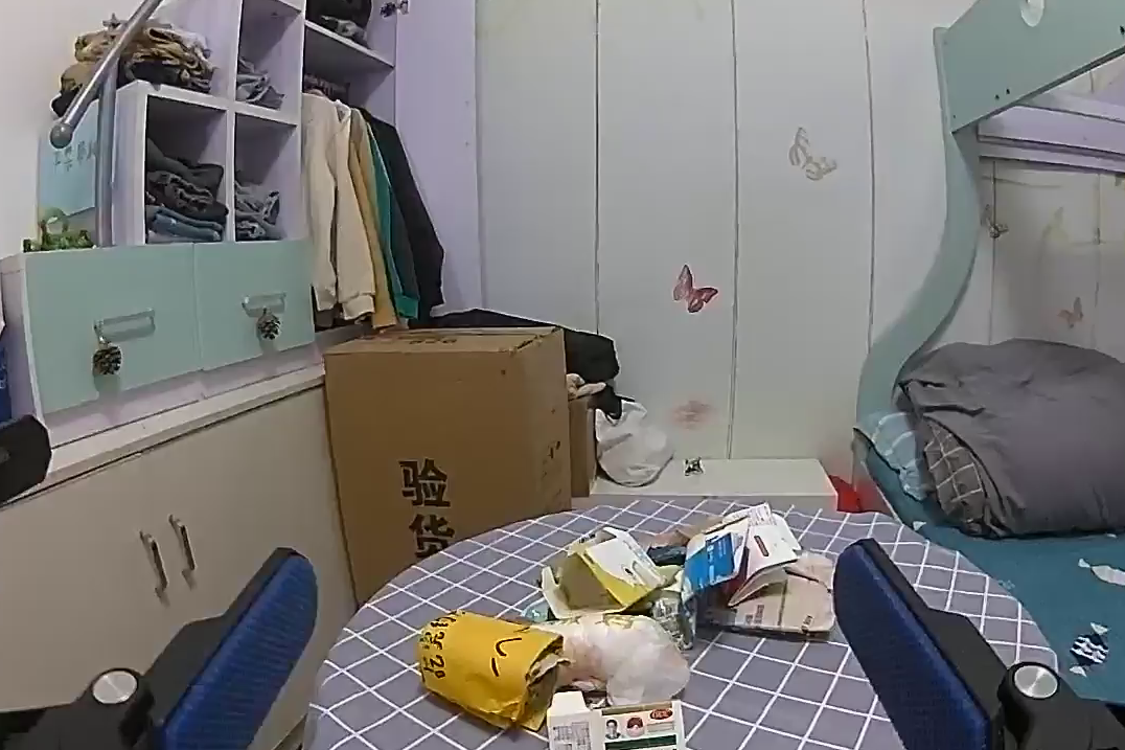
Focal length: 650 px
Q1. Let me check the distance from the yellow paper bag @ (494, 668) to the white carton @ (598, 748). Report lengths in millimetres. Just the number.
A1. 80

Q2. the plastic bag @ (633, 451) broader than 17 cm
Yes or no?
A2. Yes

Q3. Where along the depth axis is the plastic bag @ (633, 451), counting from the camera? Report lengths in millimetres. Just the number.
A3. 1656

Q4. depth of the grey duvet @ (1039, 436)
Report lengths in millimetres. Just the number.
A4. 1050

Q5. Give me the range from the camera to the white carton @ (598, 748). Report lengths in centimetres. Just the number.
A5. 30.7

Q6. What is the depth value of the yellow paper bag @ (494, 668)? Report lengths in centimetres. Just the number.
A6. 35.1

